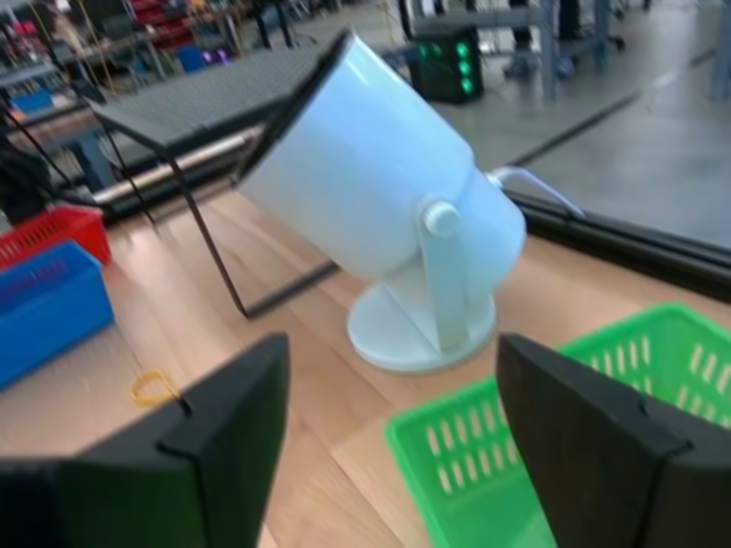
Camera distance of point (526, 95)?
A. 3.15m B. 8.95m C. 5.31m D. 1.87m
A.
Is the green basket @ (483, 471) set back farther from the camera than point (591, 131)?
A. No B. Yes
A.
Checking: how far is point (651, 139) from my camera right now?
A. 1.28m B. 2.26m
B.
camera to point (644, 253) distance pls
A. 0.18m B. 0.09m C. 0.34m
C.
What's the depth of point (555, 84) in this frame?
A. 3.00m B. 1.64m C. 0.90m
A.
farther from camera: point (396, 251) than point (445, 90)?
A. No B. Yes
A.
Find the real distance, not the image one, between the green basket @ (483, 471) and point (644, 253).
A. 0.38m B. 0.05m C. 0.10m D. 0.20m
D.
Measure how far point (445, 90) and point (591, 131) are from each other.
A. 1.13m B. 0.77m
A.
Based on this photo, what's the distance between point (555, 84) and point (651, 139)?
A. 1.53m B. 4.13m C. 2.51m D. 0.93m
D.
